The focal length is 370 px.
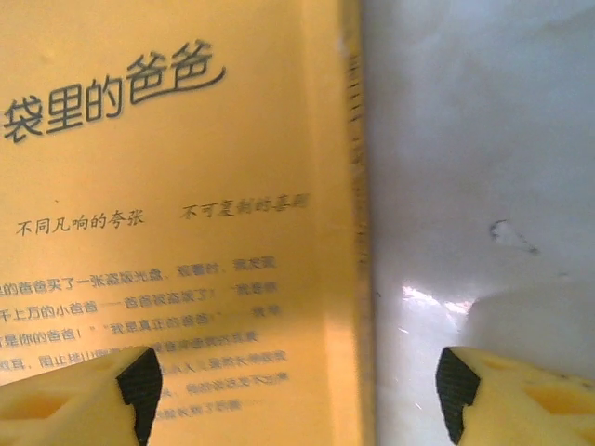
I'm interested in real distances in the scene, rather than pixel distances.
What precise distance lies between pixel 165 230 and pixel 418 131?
7.3 centimetres

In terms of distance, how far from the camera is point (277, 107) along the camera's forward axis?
9.6 cm

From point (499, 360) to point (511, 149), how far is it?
47 millimetres

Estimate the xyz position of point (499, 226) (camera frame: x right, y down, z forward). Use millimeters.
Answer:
(48, 0, 87)

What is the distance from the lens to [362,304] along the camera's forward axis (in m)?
0.110

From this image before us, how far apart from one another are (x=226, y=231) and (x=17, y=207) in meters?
0.060

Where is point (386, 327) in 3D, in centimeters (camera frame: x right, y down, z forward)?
(2.7, 3.1, 11.2)

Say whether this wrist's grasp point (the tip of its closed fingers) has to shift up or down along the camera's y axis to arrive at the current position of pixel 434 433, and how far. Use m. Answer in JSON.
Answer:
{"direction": "down", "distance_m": 0.028}

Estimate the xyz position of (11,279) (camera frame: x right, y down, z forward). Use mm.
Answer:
(-81, 15, 103)

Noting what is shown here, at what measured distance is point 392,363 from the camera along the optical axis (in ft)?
0.374

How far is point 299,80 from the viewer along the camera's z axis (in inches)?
3.76

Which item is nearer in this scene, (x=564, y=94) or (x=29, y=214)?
(x=564, y=94)

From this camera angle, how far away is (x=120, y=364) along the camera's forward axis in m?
0.080

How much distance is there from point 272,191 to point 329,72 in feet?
0.115

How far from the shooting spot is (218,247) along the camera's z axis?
10.3 cm

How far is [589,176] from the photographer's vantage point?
0.074 metres

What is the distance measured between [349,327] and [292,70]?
0.075 meters

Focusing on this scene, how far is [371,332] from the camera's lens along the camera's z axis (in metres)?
0.114

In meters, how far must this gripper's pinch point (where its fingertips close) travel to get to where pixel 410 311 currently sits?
0.036

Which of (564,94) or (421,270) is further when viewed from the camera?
(421,270)

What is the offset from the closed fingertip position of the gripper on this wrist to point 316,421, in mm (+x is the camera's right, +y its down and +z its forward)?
(6, 29, 27)

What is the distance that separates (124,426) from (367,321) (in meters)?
0.070

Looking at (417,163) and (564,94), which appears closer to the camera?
(564,94)

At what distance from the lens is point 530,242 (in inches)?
3.29

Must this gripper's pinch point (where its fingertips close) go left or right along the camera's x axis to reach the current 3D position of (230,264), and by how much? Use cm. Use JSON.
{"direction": "left", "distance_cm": 2.0}
